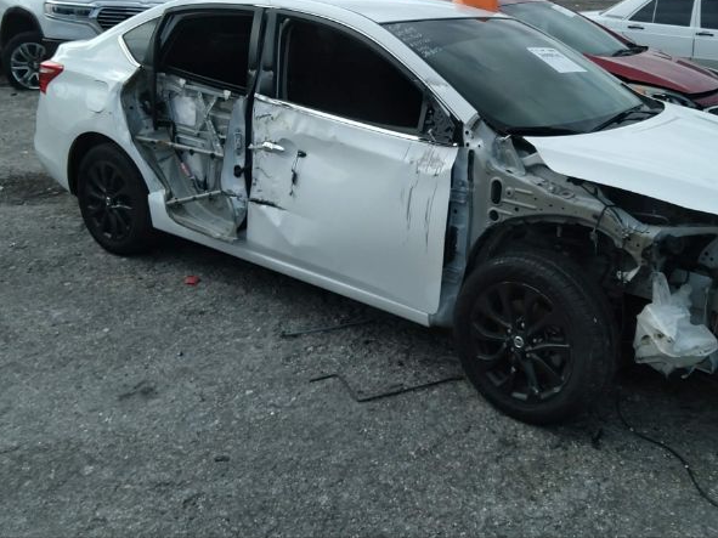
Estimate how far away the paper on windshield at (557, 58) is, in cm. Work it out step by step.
Edges: (527, 49), (586, 70)
Actual size: about 35.2 cm
Apparent size = sqrt((586 - 527)^2 + (70 - 49)^2) = 63 px
Focal length: about 800 px
Depth = focal length * actual size / apparent size = 800 * 35.2 / 63 = 447.0 cm
